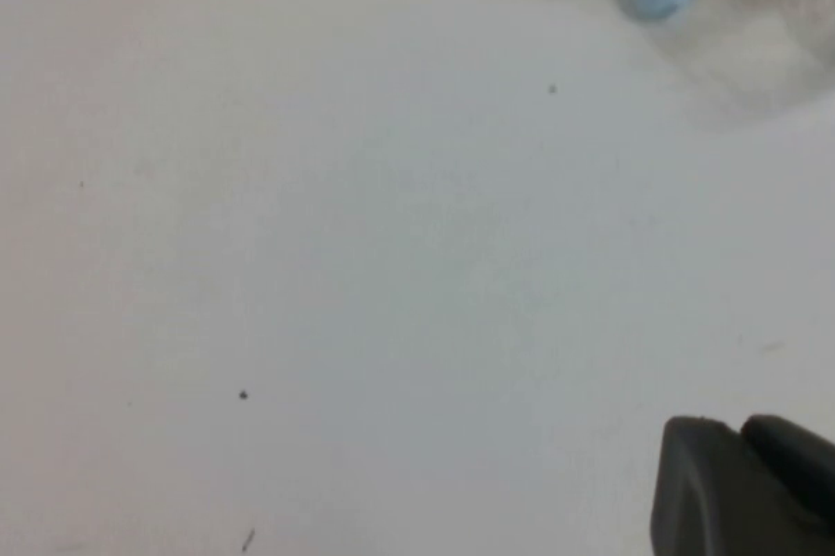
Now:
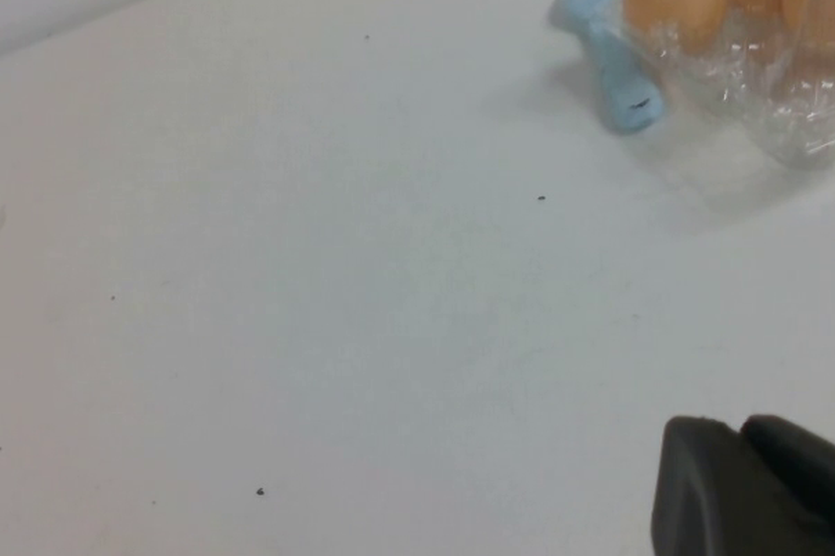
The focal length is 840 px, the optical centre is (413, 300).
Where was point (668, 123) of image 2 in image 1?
[696, 11]
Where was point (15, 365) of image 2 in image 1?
out of view
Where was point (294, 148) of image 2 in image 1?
[282, 28]
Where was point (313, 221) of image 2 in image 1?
[303, 110]
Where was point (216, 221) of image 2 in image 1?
[198, 107]
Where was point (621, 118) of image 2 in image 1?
[643, 3]
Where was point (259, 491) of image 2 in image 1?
[243, 399]
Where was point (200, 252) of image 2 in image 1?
[179, 139]
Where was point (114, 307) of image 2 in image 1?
[87, 197]
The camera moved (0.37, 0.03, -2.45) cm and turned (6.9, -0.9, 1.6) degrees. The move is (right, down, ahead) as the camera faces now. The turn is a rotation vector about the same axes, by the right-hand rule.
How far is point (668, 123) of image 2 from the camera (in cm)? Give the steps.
Match in image 1: (696, 11)
Lens distortion: small
Without the rotation = (696, 11) rotated by (-6.9, 0.9, -1.6) degrees = (694, 111)
Disparity in x = 694 − 668 = 26 px
Pixels from centre = 694 − 413 = 281 px
Depth = (focal length × move right − pixels from centre × move ahead) ÷ disparity = (840 × 0.37 − 281 × (-2.45)) ÷ 26 = (310.8 − (-688.45)) ÷ 26 = 999.25 ÷ 26 = 38.4 cm
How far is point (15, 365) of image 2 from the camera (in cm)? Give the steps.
Match in image 1: out of view, so can't triangulate
Depth ≈ 41.9 cm
